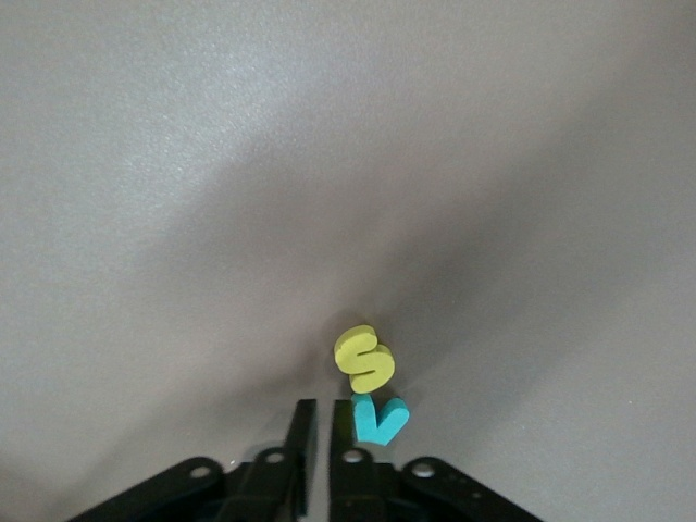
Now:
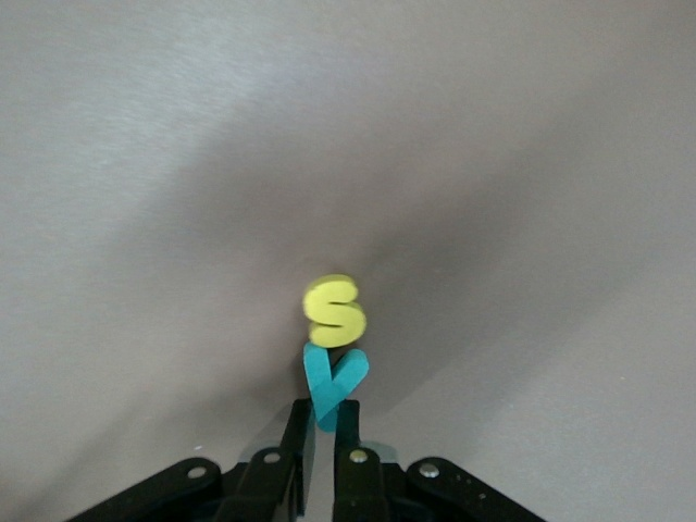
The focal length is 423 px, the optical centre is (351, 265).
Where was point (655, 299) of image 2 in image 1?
[660, 328]
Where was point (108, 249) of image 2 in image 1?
[158, 281]
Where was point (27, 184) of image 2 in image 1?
[92, 225]
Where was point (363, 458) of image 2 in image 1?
on the gripper
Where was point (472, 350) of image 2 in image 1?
[486, 375]
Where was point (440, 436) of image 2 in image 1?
[456, 455]
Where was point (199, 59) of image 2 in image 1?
[243, 116]
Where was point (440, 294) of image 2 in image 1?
[457, 322]
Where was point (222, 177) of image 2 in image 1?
[260, 218]
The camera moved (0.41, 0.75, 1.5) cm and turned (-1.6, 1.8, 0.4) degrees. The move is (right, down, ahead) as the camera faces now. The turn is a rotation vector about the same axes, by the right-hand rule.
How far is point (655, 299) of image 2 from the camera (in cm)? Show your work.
In image 1: (660, 328)
Lens distortion: small
Corrected for the turn = (660, 328) rotated by (1.6, -1.8, -0.4) degrees = (639, 313)
Parallax in x = 639 − 655 = -16 px
Pixels from centre = 639 − 351 = 288 px
Depth = (focal length × move right − pixels from centre × move ahead) ÷ parallax = (423 × 0.41 − 288 × 1.5) ÷ (-16) = (173.43 − 432) ÷ (-16) = -258.57 ÷ (-16) = 16.2 cm
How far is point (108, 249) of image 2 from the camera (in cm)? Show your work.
In image 1: (158, 281)
Lens distortion: small
Corrected for the turn = (158, 281) rotated by (1.6, -1.8, -0.4) degrees = (142, 271)
Parallax in x = 142 − 108 = 34 px
Pixels from centre = 142 − 351 = -209 px
Depth = (focal length × move right − pixels from centre × move ahead) ÷ parallax = (423 × 0.41 − (-209) × 1.5) ÷ 34 = (173.43 − (-313.5)) ÷ 34 = 486.93 ÷ 34 = 14.3 cm
